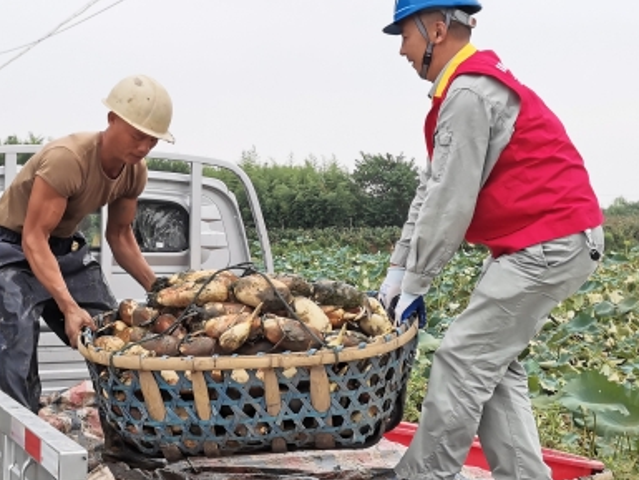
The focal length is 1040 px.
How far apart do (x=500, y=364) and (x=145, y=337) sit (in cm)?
115

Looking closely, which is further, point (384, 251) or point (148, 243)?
point (384, 251)

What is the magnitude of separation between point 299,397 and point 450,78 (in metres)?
1.17

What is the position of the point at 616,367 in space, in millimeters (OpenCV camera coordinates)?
(2733, 1187, 9995)

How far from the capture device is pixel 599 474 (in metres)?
3.86

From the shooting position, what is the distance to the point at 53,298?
4275mm

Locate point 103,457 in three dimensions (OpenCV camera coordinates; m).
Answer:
(-0.81, 0.82, 3.83)

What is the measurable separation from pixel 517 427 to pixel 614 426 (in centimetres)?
334

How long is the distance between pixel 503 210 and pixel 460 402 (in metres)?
0.65

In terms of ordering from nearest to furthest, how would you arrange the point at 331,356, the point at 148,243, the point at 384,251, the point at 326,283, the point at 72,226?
the point at 331,356
the point at 326,283
the point at 72,226
the point at 148,243
the point at 384,251

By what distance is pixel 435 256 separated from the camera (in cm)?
345

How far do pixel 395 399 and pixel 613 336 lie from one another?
8.66 metres

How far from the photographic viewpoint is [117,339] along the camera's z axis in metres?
3.44

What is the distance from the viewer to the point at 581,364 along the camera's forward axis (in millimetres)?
10492

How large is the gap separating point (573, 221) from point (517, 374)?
0.57 m

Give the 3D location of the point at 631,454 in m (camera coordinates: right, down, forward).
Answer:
(1.94, 1.34, 6.77)

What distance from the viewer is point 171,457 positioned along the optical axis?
330 centimetres

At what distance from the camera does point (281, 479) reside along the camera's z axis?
3.67m

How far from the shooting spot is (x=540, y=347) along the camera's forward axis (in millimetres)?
11316

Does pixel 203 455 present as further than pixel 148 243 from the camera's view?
No

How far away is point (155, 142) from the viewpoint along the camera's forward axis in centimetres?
425

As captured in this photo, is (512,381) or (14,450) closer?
(14,450)

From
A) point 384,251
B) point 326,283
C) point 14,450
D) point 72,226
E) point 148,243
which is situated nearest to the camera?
point 14,450
